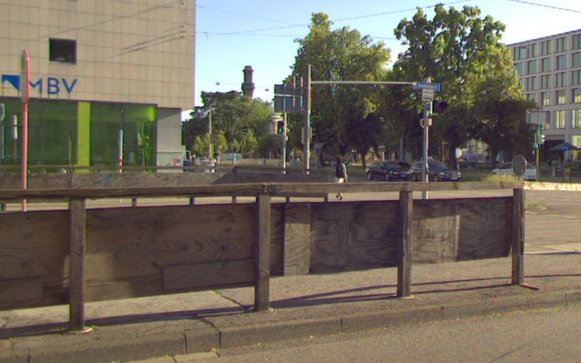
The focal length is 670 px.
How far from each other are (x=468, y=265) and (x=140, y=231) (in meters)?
4.23

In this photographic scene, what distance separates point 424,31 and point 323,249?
62.0 meters

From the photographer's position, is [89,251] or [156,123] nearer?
[89,251]

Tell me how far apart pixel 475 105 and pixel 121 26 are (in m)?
32.2

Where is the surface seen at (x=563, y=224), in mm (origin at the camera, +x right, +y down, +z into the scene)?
(5728, 885, 13515)

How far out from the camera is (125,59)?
1538 inches

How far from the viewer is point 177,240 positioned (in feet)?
18.6

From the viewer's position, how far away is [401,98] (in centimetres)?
6902

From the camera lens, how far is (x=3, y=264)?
5249 millimetres

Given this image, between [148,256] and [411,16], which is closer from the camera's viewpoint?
[148,256]

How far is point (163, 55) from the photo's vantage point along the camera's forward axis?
39788 millimetres

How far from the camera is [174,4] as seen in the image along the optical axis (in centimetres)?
3988

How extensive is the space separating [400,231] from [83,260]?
2759mm

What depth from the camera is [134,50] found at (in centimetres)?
3923

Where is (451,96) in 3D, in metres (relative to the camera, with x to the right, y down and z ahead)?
(14.84, -7.57, 60.46)

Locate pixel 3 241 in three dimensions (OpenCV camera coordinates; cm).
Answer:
(-200, 40, 523)

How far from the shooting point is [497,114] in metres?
58.5

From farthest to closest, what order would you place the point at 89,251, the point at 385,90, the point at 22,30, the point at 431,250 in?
the point at 385,90 > the point at 22,30 > the point at 431,250 > the point at 89,251

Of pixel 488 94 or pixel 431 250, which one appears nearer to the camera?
pixel 431 250

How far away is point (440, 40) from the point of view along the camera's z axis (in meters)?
61.9

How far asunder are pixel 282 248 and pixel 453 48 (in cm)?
6277

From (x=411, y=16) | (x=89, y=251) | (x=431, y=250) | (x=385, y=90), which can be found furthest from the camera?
(x=385, y=90)

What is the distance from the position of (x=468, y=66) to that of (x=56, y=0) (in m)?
41.4
